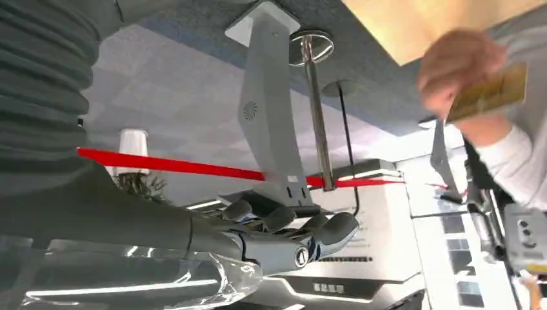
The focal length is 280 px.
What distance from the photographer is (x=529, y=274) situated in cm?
138.8

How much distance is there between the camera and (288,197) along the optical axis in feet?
4.00

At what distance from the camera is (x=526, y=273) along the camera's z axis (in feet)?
4.58

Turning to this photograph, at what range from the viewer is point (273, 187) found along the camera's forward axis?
124.0 cm
